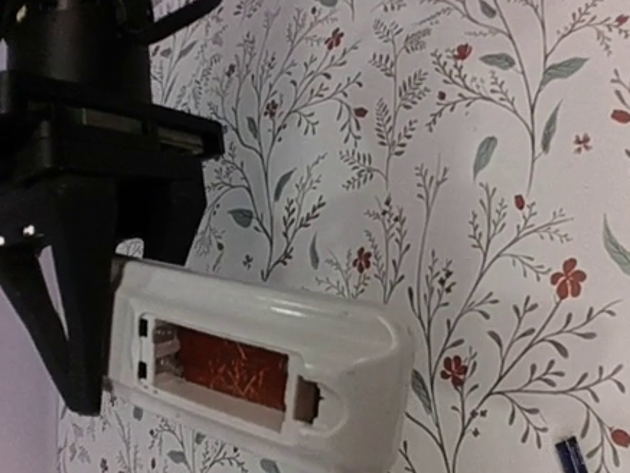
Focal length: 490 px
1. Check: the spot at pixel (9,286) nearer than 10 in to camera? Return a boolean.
true
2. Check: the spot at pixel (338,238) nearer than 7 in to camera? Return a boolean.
false
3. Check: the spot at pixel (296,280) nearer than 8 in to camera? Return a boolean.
false
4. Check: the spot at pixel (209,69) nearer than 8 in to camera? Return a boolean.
false
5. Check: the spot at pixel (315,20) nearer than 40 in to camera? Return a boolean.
true
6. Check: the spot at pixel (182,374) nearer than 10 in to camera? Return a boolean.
true
